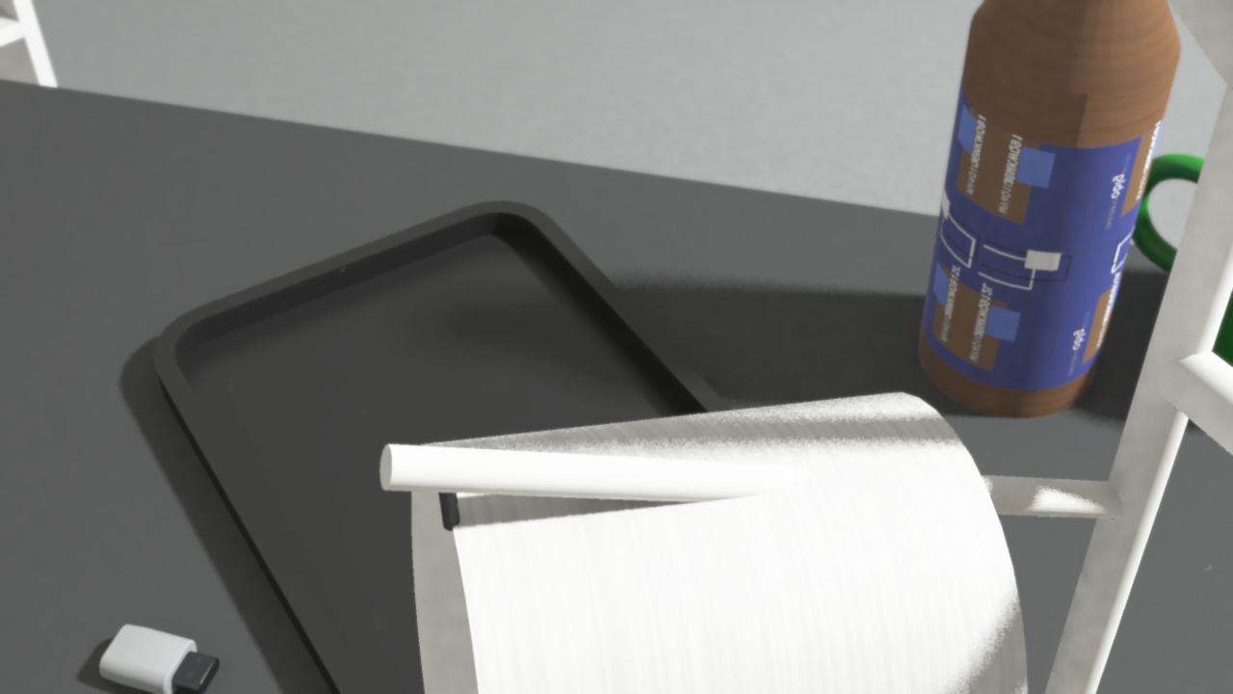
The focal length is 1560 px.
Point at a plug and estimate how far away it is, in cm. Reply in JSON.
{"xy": [157, 662], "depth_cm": 49.7}
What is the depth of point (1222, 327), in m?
0.575
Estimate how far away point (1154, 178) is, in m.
0.599
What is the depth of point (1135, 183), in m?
0.520
